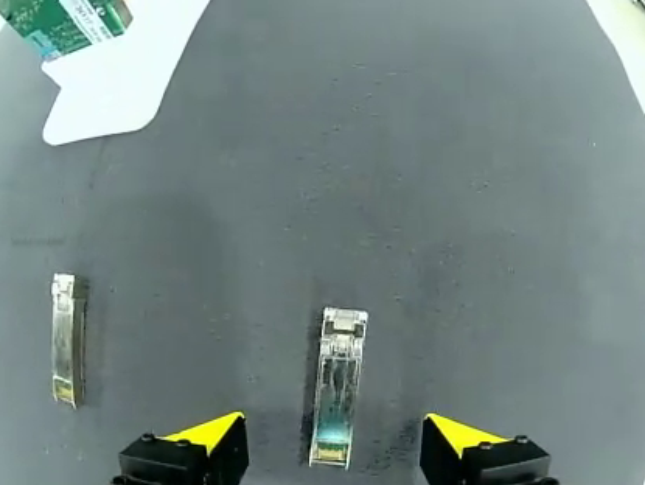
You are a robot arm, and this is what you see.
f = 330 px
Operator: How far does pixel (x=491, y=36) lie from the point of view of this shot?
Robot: Around 0.15 m.
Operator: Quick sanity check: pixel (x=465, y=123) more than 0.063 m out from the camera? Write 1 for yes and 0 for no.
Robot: 1
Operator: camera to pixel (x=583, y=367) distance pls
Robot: Around 0.11 m.
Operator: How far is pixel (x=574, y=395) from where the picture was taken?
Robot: Around 0.10 m.
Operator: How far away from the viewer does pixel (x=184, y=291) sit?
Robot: Around 0.12 m.
